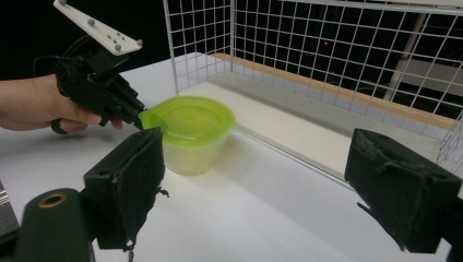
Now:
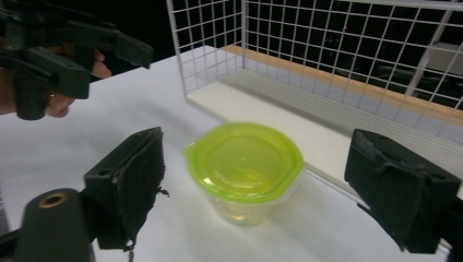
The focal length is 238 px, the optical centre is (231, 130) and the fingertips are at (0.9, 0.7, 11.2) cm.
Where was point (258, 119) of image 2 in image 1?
[245, 114]
